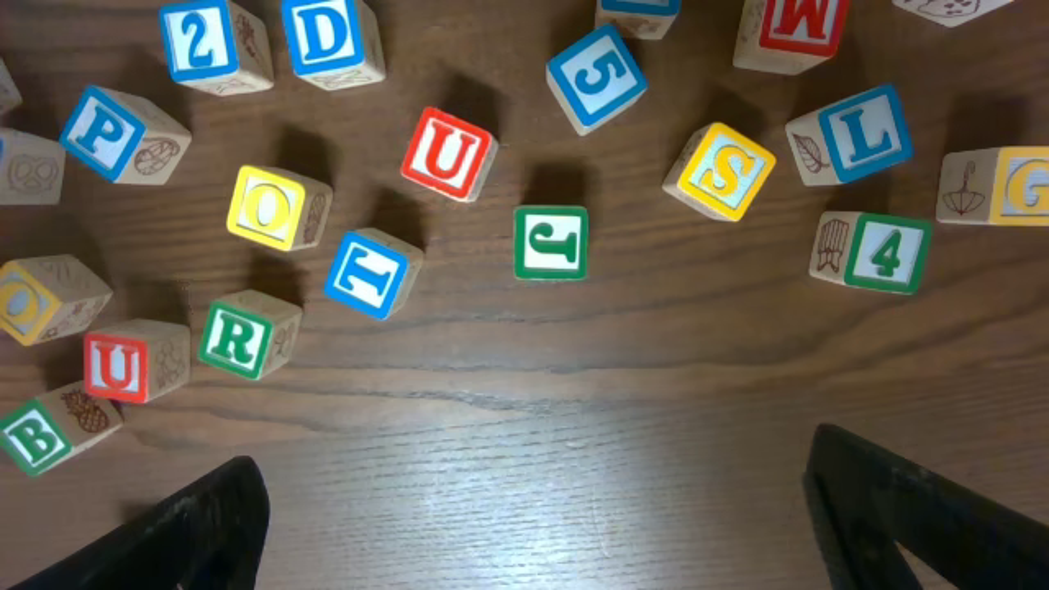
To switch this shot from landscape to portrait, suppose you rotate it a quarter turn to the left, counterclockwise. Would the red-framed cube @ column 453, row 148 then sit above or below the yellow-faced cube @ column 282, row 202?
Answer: above
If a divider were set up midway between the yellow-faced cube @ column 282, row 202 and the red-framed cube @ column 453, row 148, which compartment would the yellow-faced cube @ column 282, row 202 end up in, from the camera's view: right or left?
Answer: left
